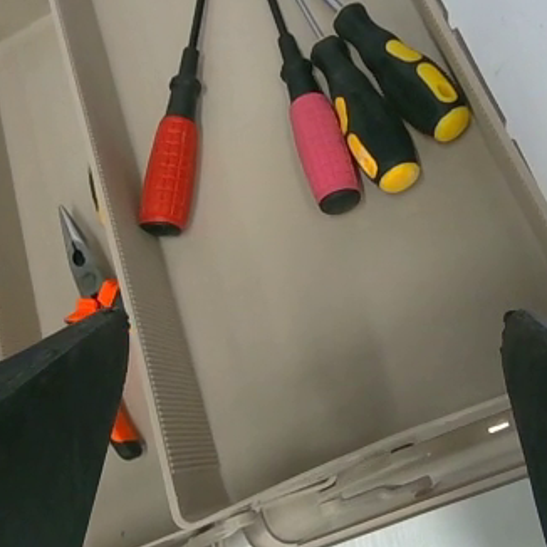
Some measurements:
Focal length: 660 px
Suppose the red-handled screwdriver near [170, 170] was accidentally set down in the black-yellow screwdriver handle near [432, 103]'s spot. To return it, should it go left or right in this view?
left

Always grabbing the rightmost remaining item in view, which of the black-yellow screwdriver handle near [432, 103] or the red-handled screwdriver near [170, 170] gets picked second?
the red-handled screwdriver

